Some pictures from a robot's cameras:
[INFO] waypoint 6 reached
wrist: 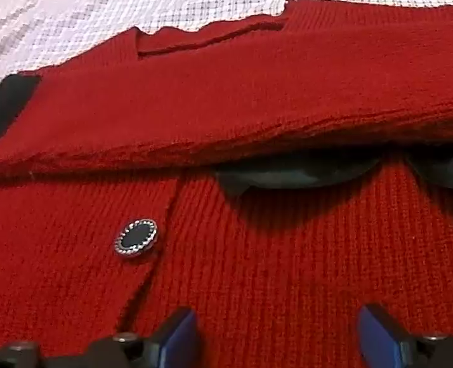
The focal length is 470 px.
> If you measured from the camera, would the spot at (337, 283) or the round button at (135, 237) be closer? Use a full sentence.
In the depth comparison of the spot at (337, 283) and the round button at (135, 237), the closer one is the spot at (337, 283).
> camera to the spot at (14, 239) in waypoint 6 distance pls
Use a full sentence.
The picture puts the spot at (14, 239) in waypoint 6 at a depth of 23.6 cm.
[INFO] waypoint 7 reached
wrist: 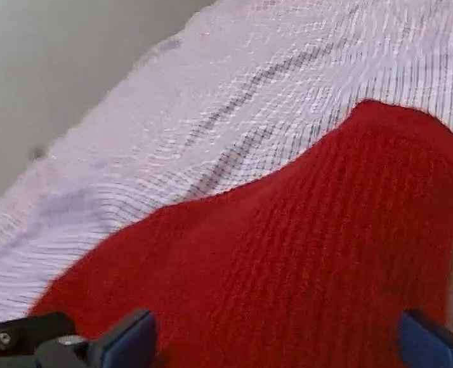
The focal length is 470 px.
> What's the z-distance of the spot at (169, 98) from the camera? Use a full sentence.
From the look of it, the spot at (169, 98) is 73.3 cm from the camera.
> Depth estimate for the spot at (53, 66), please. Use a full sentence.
Measured from the camera, the spot at (53, 66) is 200.1 cm away.
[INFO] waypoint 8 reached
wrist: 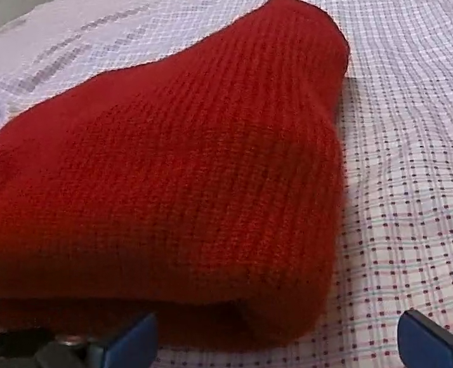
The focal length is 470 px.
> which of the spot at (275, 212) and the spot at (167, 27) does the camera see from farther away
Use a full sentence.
From the camera's viewpoint, the farther of the spot at (275, 212) and the spot at (167, 27) is the spot at (167, 27).
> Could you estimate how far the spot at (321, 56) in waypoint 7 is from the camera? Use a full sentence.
The z-distance from the camera to the spot at (321, 56) in waypoint 7 is 56.4 cm.
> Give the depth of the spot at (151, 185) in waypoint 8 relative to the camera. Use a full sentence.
The distance between the lens and the spot at (151, 185) in waypoint 8 is 16.5 cm.
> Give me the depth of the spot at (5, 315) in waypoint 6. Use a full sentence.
From the look of it, the spot at (5, 315) in waypoint 6 is 19.7 cm from the camera.
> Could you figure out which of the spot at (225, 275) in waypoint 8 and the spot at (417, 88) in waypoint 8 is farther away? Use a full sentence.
Of the two, the spot at (225, 275) in waypoint 8 and the spot at (417, 88) in waypoint 8, the farther is the spot at (417, 88) in waypoint 8.
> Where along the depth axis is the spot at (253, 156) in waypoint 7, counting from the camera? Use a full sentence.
From the lens, the spot at (253, 156) in waypoint 7 is about 43.2 cm away.
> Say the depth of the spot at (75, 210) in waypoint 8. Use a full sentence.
The camera is separated from the spot at (75, 210) in waypoint 8 by 16.6 cm.
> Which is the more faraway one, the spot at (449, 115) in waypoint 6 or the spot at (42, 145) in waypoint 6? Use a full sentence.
Seen from the camera, of the spot at (449, 115) in waypoint 6 and the spot at (42, 145) in waypoint 6 the further one is the spot at (42, 145) in waypoint 6.
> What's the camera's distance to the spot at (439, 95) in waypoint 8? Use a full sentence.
The z-distance from the camera to the spot at (439, 95) in waypoint 8 is 30.5 cm.
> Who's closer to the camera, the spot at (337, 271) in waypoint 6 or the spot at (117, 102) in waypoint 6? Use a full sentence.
Of the spot at (117, 102) in waypoint 6 and the spot at (337, 271) in waypoint 6, the one nearer the lens is the spot at (337, 271) in waypoint 6.
